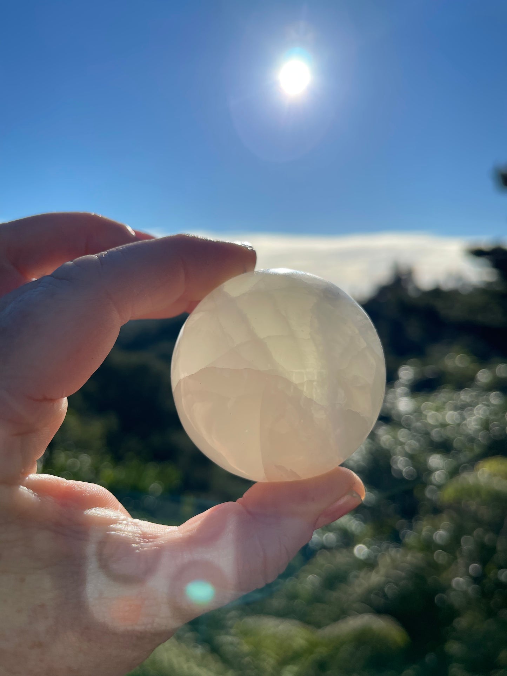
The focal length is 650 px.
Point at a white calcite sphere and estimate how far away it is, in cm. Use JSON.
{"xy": [278, 374], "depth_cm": 15.7}
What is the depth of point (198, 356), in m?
0.16
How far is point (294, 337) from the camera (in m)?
0.16
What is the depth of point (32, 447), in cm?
14.9
